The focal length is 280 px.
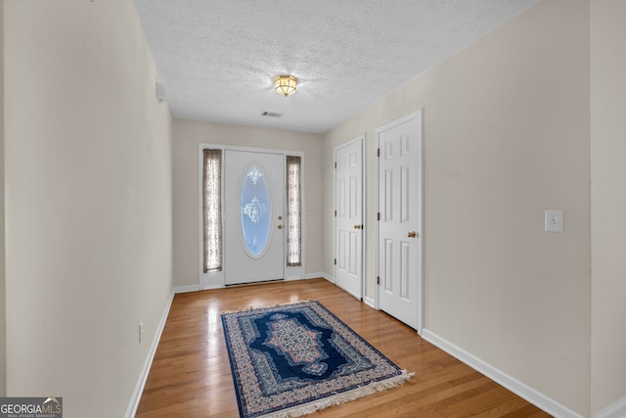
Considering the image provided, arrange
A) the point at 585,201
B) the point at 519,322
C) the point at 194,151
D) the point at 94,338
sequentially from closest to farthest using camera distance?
the point at 94,338 → the point at 585,201 → the point at 519,322 → the point at 194,151

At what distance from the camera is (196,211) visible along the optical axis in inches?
161

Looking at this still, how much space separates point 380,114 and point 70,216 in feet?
10.1

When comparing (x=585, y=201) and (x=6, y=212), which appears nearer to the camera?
(x=6, y=212)

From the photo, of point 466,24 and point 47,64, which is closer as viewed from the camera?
point 47,64

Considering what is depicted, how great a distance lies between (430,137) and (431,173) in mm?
337

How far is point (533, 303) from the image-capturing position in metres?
1.78

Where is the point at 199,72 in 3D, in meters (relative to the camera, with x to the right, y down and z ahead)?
(-1.09, -1.30, 2.64)

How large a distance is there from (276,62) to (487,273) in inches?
95.8

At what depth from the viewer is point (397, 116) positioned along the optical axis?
9.87 feet

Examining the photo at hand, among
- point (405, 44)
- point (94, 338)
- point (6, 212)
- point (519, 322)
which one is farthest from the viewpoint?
point (405, 44)

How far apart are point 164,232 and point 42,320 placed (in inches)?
97.6

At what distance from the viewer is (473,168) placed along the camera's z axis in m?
2.18

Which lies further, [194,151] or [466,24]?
[194,151]

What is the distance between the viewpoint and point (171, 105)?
11.4 feet

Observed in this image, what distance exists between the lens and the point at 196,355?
2.34m

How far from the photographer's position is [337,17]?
187cm

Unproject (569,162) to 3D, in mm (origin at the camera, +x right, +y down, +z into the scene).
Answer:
(1489, -267, 1607)

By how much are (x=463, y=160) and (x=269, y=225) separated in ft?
10.0

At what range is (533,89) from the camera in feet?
5.83

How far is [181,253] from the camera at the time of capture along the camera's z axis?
402 centimetres

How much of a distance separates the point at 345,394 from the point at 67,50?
2.24 m

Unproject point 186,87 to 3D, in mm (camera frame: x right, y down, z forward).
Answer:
(-1354, -1297, 2963)
